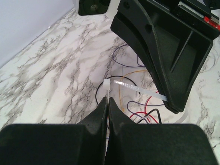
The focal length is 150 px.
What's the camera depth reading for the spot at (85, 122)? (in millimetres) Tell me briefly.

About 84 millimetres from the camera.

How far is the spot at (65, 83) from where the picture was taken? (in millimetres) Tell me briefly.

The spot at (65, 83) sits about 407 millimetres away.

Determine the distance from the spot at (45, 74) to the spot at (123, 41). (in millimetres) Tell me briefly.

Just about 266 millimetres.

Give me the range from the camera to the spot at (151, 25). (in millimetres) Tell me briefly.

Roughly 135 millimetres.

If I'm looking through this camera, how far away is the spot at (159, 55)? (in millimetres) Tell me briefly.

It's about 134 millimetres away.

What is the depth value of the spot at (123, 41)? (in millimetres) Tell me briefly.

Its depth is about 473 millimetres.

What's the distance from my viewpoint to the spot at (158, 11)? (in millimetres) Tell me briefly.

140 millimetres.

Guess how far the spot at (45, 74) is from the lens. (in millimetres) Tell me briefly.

Somewhere near 447 millimetres.

